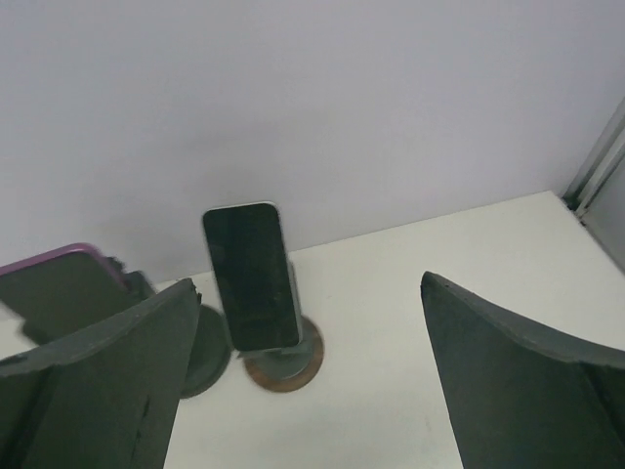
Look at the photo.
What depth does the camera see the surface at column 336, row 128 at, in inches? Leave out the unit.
15.0
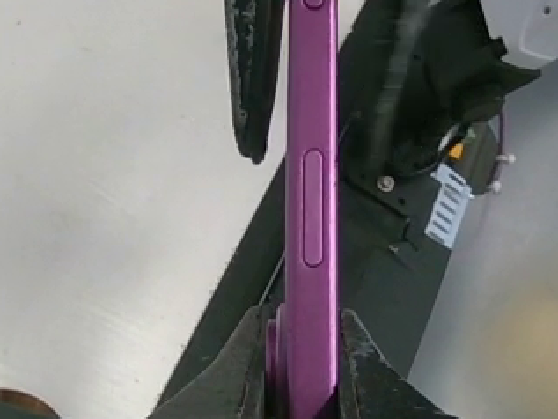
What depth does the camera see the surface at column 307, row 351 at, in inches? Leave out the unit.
4.2
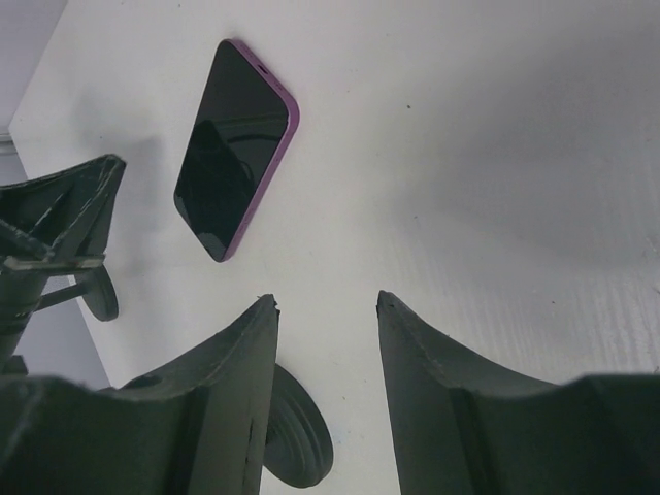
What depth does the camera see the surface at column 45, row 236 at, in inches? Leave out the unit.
11.1
